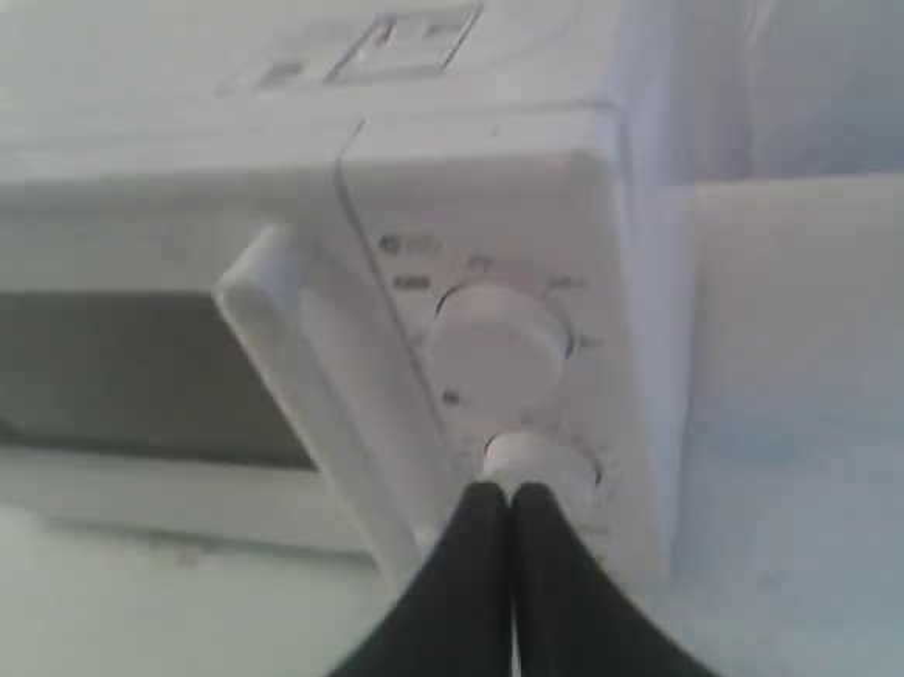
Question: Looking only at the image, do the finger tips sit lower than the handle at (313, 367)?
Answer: yes

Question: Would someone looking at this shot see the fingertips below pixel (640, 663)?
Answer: no

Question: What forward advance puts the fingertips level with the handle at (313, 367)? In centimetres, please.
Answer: 13.1

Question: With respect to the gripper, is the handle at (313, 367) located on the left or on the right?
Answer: left

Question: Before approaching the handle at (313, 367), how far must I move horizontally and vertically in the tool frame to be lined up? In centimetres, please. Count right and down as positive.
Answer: (-5.9, 2.2)

